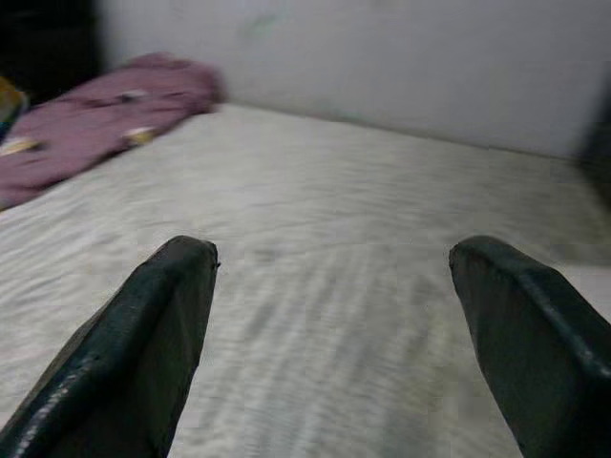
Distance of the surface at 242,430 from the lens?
44.2 centimetres

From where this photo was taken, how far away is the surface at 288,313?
58.6 centimetres

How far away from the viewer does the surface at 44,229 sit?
78.5 centimetres

